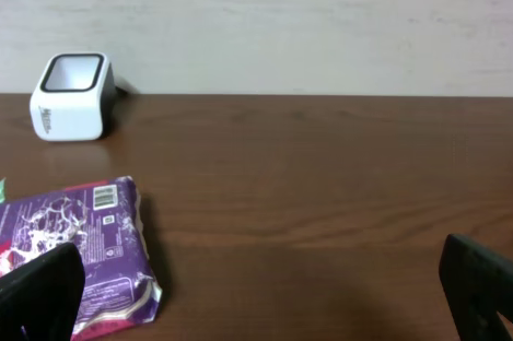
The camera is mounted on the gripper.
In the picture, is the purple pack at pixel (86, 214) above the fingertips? Yes
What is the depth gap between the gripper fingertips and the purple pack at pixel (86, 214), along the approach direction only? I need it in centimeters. 15 cm
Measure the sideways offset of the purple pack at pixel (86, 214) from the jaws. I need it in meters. Left by 0.13 m
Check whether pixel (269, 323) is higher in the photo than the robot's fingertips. No
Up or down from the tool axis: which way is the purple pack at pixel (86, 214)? Down
